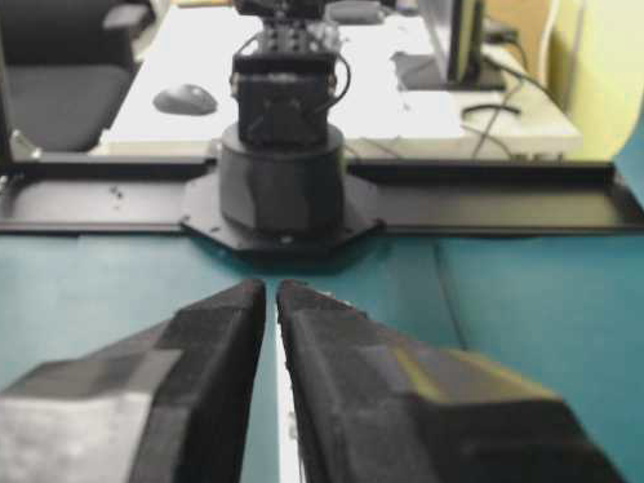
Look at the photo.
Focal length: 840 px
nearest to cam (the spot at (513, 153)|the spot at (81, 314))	The spot at (81, 314).
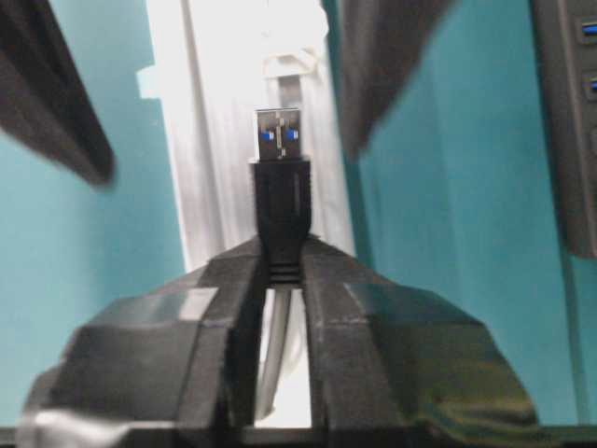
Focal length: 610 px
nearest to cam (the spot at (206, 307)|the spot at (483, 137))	The spot at (206, 307).
